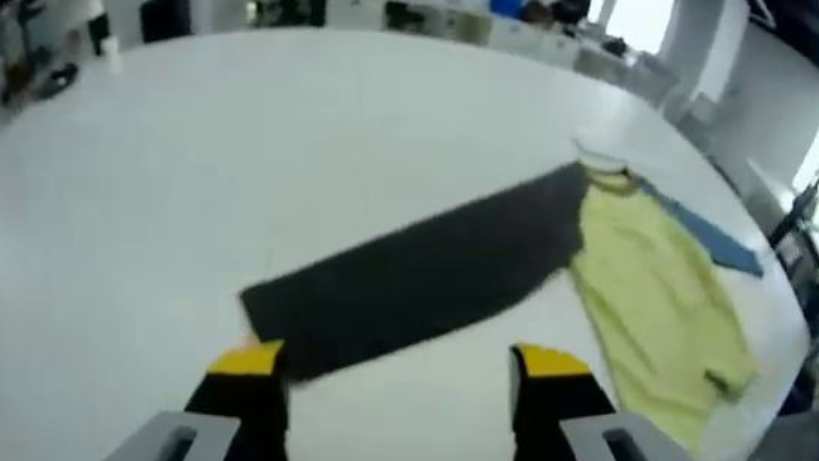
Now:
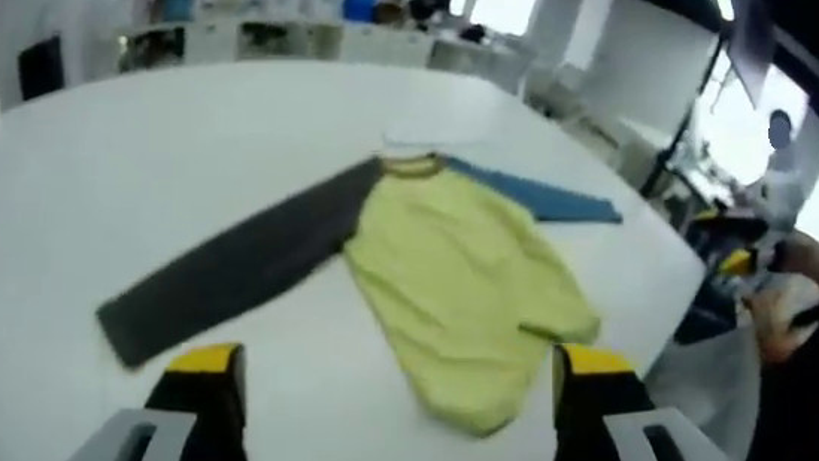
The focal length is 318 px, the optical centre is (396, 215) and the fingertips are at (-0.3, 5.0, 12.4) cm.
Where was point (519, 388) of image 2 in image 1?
[698, 437]
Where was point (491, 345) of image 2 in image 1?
[685, 389]
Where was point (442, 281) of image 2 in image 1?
[651, 314]
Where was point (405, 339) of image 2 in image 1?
[622, 371]
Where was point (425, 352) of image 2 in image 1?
[636, 389]
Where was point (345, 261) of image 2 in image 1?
[572, 277]
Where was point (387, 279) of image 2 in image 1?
[610, 304]
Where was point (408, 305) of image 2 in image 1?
[625, 335]
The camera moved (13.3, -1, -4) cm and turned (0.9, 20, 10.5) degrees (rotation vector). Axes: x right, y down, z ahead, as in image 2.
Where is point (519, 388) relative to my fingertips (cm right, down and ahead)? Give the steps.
Same point in image 1: (698, 437)
Lens distortion: too large to triangulate
Depth ≈ 27.1 cm
Right of the camera ≈ 12.6 cm
Down from the camera ≈ 17.7 cm
Offset = (right, down, depth) - fingertips = (12.6, 17.7, 27.1) - (-0.3, 5.0, 12.4) = (12.9, 12.7, 14.7) cm
Is that point where the fingertips would close? no
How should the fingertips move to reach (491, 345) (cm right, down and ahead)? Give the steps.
Same point in image 1: (685, 389)
Lens distortion: too large to triangulate
Depth ≈ 30.6 cm
Right of the camera ≈ 10.1 cm
Down from the camera ≈ 13.8 cm
Offset = (right, down, depth) - fingertips = (10.1, 13.8, 30.6) - (-0.3, 5.0, 12.4) = (10.4, 8.8, 18.2) cm
Is that point where the fingertips would close? no
